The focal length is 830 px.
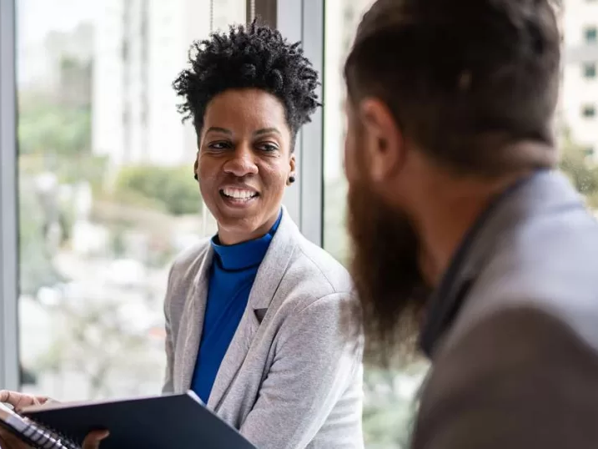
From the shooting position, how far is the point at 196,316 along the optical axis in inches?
68.8

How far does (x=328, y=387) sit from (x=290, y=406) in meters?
0.08

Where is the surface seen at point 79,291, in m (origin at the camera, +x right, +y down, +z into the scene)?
(-0.84, 0.26, 3.17)

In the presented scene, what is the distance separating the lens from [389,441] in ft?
6.63

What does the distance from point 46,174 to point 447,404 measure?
9.19 ft

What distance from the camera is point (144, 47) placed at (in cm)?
284

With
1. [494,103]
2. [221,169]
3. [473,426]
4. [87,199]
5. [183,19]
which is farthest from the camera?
[87,199]

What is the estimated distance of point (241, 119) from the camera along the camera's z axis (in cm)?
164

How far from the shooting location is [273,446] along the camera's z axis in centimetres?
148

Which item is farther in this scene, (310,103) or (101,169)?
(101,169)

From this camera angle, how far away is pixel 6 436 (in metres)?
1.35

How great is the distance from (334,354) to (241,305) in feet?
0.92

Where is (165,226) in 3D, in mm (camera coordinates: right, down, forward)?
(-446, 7, 2782)

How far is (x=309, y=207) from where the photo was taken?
217 cm

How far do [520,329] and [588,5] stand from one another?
99 cm

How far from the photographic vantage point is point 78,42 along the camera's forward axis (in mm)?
3072

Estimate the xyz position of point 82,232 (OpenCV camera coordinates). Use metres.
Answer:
(-0.81, 0.03, 3.13)

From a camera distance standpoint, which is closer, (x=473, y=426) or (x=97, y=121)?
(x=473, y=426)

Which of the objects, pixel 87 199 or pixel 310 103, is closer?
pixel 310 103

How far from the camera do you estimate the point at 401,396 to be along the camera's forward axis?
76.7 inches

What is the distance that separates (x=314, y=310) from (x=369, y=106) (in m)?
0.74

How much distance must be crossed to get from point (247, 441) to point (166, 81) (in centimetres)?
177

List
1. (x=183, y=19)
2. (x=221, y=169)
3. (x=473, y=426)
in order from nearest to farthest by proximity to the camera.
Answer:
(x=473, y=426), (x=221, y=169), (x=183, y=19)
